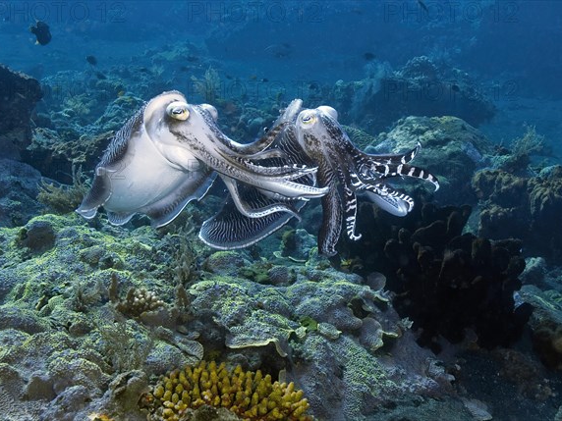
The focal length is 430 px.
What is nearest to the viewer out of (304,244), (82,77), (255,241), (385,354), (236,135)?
(255,241)

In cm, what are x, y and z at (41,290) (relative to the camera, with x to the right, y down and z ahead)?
(-262, 88, 472)

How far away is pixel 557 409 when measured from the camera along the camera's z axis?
520 cm

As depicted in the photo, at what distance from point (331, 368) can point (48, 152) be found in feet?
30.9

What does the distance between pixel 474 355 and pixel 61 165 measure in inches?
392

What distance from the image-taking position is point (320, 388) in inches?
166

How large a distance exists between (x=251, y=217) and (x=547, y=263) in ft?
34.3

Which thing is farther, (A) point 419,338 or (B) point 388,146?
(B) point 388,146

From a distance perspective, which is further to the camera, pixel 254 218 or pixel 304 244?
pixel 304 244

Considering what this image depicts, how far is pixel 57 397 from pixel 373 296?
3.70 m

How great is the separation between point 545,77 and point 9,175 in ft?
142

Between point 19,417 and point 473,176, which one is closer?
point 19,417

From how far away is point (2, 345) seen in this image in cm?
362

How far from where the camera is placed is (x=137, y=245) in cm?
558

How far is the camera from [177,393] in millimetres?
3436

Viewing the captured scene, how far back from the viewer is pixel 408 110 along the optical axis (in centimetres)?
2312

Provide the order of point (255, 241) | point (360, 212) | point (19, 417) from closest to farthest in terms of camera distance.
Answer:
1. point (19, 417)
2. point (255, 241)
3. point (360, 212)

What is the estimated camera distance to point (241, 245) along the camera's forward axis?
433 centimetres

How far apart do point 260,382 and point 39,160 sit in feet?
31.0

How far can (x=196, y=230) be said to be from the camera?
8.84 m

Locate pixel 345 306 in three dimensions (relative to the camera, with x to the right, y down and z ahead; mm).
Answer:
(787, 1177, 5237)

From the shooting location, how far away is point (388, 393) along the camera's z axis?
15.0ft

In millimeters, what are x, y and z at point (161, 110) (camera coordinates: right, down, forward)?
(-1099, -923, 3955)
